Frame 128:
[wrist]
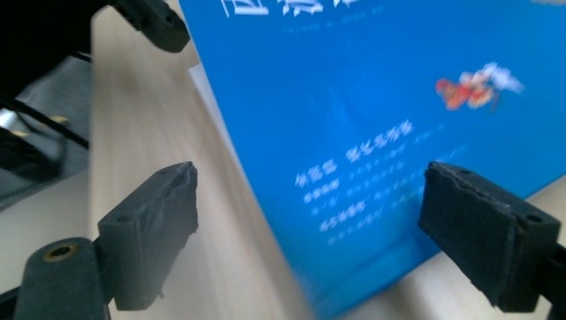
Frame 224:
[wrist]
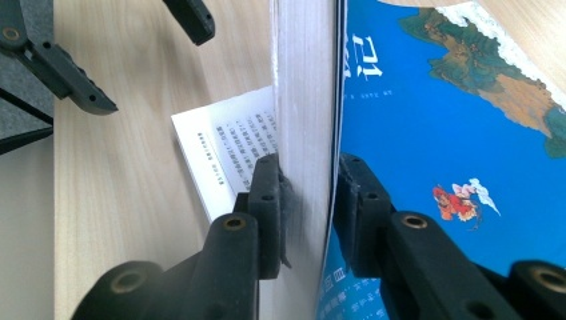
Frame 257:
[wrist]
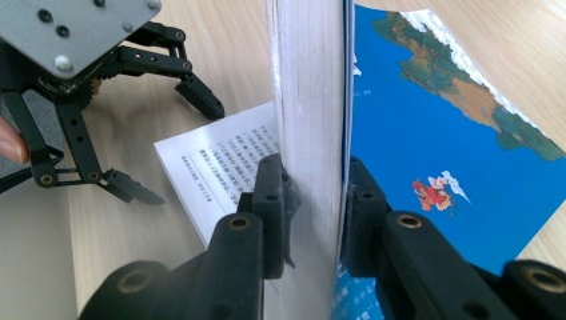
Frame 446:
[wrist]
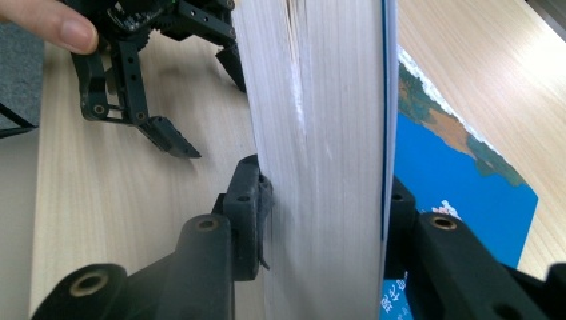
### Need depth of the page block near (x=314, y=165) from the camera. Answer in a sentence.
It's 8.4 centimeters away.

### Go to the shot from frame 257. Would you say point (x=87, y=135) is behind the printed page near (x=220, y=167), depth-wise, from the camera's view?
nope

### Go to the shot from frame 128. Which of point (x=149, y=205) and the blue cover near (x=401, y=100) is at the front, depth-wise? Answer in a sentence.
Point (x=149, y=205) is nearer the lens.

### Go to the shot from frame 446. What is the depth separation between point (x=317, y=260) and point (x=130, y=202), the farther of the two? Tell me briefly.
Roughly 11.1 centimeters.

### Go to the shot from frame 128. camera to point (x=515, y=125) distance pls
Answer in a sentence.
The camera is 13.5 centimeters from point (x=515, y=125).

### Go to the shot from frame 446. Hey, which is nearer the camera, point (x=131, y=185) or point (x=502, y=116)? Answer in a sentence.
Point (x=131, y=185) sits closer.

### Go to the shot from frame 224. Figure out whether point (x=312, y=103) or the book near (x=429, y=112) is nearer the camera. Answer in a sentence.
Point (x=312, y=103) is in front.

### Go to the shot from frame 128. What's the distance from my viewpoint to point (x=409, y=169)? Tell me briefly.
Close to 10.8 centimeters.

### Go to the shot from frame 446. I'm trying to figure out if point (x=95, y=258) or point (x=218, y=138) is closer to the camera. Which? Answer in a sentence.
Point (x=95, y=258) is closer to the camera.

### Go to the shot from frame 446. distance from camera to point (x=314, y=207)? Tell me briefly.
Around 8.6 centimeters.

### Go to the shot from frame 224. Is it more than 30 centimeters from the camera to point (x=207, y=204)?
nope

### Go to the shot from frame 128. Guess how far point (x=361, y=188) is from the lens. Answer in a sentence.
I'd estimate 11.6 centimeters.

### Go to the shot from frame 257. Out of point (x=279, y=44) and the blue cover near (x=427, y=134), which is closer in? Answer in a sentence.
Point (x=279, y=44) is closest.

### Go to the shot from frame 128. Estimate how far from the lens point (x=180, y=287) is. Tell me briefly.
13.4 centimeters.

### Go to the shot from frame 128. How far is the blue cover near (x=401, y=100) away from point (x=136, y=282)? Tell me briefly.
About 12.2 centimeters apart.

